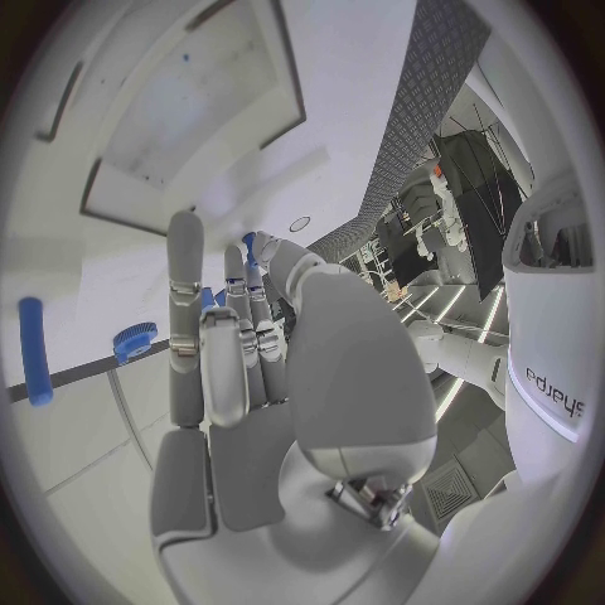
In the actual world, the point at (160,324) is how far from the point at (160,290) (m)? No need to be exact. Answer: 0.10 m.
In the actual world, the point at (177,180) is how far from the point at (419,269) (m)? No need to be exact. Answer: 2.81 m.
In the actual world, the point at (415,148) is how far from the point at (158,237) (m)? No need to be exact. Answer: 0.22 m.
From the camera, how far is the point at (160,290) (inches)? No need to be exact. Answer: 5 in.
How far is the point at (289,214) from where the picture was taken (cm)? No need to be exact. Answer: 13 cm.
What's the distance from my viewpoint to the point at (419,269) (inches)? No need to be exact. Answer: 84 in.
